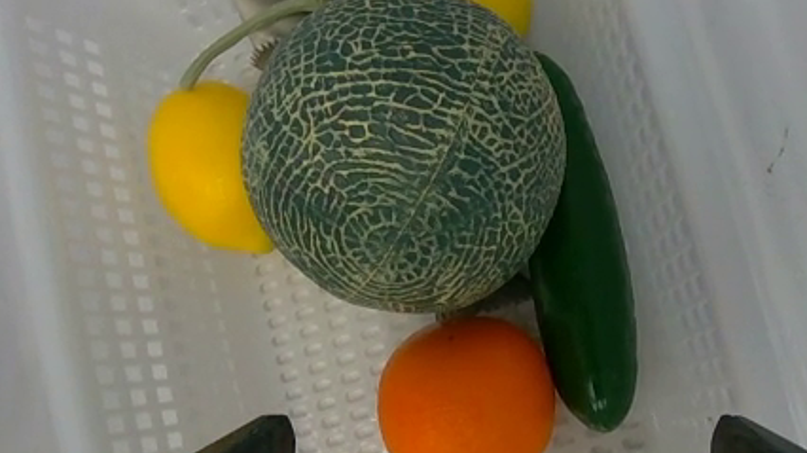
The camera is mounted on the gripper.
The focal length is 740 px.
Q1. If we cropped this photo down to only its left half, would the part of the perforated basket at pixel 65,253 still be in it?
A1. Yes

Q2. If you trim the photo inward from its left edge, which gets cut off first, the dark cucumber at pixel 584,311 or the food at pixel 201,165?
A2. The food

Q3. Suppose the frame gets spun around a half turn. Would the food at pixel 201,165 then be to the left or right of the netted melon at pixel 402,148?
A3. Right

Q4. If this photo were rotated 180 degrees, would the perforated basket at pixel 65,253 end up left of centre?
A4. No

